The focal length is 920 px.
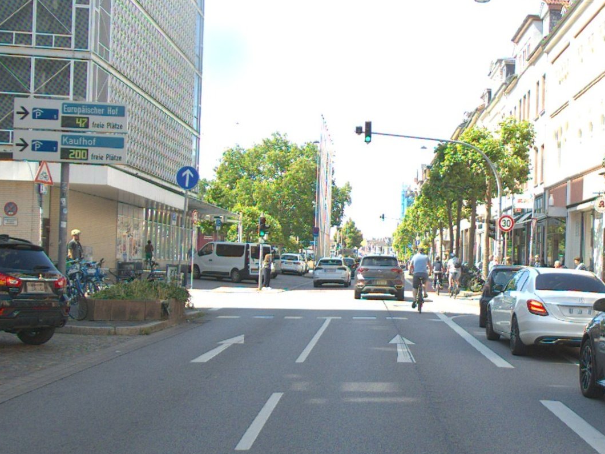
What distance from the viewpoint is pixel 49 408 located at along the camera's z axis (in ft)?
31.6

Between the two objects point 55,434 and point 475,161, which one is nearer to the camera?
point 55,434

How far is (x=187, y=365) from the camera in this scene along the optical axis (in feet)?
43.1

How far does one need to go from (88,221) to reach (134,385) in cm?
3579

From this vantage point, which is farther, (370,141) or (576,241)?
(576,241)

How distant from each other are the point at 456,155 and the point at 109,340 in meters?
27.7

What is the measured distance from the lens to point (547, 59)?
53.5 m

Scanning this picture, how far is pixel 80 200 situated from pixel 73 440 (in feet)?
123

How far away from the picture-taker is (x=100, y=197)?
47.5 metres

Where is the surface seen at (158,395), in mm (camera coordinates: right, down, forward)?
(-1576, 1771, 10312)

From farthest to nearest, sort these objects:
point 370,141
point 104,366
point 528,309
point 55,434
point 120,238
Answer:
point 120,238 → point 370,141 → point 528,309 → point 104,366 → point 55,434

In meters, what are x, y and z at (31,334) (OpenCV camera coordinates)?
(-4.28, 1.63, 15.06)

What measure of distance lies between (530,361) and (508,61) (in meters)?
61.3

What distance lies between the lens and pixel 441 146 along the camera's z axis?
4392 cm

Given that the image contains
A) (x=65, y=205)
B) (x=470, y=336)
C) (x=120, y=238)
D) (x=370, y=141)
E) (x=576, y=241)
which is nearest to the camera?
(x=470, y=336)

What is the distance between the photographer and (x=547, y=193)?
5282cm

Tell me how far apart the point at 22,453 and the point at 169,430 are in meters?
1.34

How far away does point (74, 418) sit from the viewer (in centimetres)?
879

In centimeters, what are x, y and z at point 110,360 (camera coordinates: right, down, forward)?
(-284, 189, 1399)

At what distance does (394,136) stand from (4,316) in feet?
85.1

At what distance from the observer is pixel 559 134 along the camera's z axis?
167 feet

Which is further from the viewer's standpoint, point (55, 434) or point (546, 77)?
point (546, 77)

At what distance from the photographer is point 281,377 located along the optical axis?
1169 centimetres
